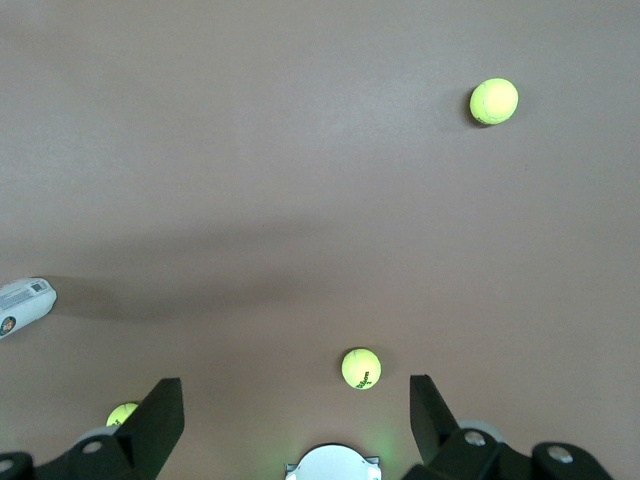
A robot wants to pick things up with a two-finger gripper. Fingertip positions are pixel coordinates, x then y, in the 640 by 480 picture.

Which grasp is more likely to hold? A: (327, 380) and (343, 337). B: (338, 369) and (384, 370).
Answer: B

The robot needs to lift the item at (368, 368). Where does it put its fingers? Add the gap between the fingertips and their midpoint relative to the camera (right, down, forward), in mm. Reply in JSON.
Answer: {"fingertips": [[337, 370], [385, 363]], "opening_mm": 84, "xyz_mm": [68, 219, 674]}

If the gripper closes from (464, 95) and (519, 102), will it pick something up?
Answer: Yes

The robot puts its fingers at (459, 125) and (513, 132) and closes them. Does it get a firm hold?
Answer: No

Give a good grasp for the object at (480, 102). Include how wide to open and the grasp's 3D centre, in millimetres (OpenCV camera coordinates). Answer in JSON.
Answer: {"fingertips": [[484, 74], [497, 130]], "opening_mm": 85, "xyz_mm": [257, -212, 587]}

